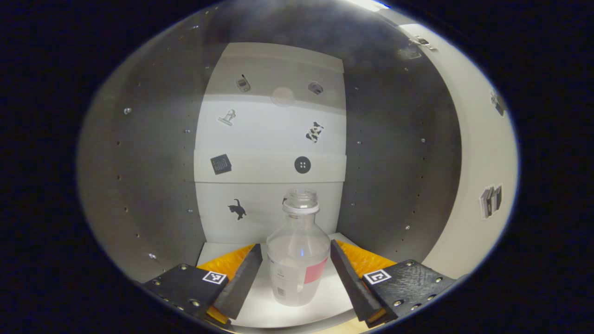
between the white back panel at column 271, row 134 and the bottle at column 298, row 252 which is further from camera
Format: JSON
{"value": "white back panel"}

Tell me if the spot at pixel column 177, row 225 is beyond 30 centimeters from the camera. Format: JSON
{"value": false}

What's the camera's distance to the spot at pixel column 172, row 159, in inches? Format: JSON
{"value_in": 6.6}

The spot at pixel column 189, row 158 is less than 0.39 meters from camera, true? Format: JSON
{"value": true}

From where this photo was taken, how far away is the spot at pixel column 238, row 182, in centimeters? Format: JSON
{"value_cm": 29.3}

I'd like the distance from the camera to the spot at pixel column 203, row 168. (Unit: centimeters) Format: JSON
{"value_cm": 26.7}

